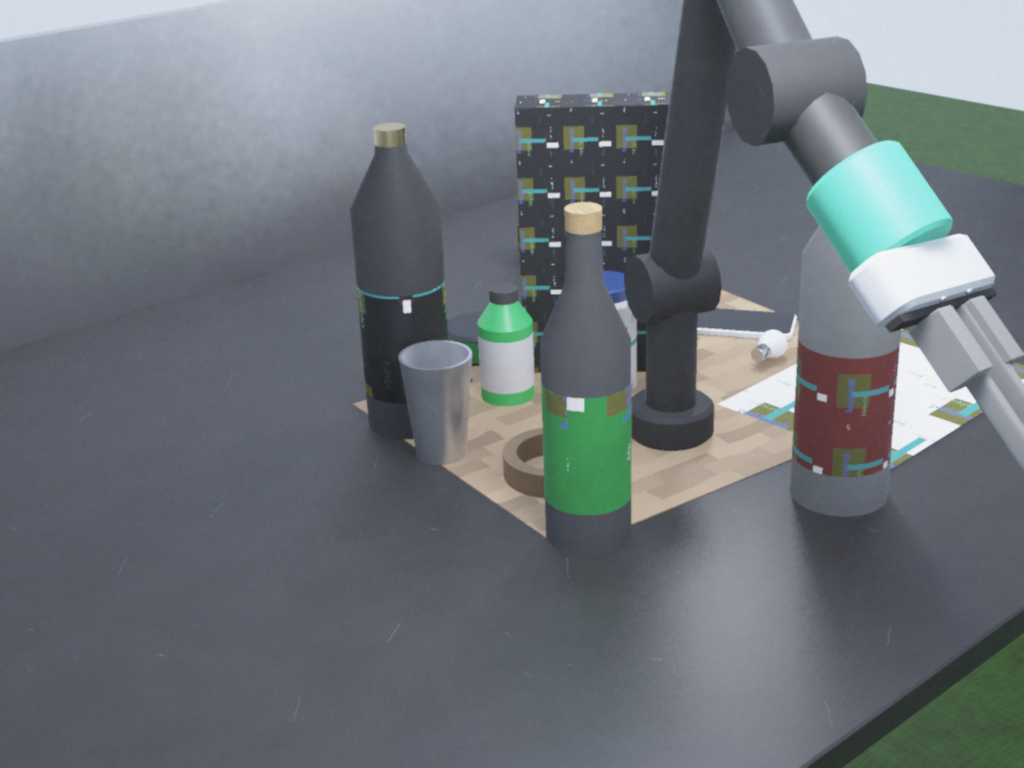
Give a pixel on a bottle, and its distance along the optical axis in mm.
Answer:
[840, 392], 1241 mm

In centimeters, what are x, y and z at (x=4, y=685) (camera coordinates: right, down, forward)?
(-39.0, 23.2, 110.6)

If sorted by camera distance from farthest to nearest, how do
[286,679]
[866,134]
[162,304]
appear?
[162,304]
[286,679]
[866,134]

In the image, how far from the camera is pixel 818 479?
128.4 centimetres

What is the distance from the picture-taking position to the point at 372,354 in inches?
56.31

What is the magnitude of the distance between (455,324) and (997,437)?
59.8 cm

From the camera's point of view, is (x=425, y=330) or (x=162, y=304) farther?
(x=162, y=304)

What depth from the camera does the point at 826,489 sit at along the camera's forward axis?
1.284m

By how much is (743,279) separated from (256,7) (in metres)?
0.702

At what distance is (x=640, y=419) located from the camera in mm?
1411

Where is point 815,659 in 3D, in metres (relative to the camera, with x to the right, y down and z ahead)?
(0.232, 0.210, 1.098)

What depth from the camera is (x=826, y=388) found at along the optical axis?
1245mm

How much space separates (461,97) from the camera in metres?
2.060

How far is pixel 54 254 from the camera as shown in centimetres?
171.8

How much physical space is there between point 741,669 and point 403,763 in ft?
0.880

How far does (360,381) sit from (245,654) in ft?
1.676

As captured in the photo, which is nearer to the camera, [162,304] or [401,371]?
[401,371]

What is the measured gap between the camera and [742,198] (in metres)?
2.137
